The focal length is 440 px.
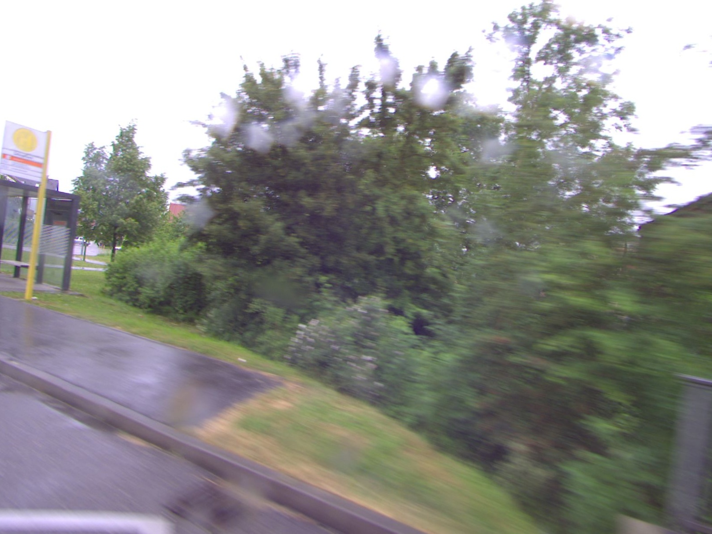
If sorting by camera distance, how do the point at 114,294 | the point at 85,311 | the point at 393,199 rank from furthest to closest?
the point at 114,294, the point at 393,199, the point at 85,311

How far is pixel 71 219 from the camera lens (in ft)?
36.9

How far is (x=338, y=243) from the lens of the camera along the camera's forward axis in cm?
1233

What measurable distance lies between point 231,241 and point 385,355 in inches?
176

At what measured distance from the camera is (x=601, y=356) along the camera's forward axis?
4123mm

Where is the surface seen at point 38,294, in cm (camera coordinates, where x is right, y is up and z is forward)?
(-754, -62, 1033)

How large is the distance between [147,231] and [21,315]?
44.4 feet

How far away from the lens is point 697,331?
13.3 ft

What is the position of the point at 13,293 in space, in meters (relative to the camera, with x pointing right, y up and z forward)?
(-7.78, -0.59, 9.88)

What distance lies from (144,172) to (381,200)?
1356cm

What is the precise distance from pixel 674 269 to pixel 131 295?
1269 cm

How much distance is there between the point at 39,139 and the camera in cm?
898

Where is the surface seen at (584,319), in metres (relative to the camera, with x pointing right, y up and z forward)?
(2.15, -0.48, 4.15)

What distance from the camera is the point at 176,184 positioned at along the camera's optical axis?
32.4 feet

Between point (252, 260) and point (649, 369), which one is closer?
point (649, 369)

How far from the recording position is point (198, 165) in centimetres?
944

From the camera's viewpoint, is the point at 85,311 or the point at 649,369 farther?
the point at 85,311

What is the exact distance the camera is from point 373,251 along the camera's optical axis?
12207 mm

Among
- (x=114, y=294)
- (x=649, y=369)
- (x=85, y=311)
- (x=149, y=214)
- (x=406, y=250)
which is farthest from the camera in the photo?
(x=149, y=214)

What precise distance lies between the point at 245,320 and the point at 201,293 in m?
2.42

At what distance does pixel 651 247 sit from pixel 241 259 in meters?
8.45

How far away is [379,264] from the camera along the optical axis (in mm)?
11448

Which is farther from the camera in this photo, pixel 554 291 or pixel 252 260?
pixel 252 260
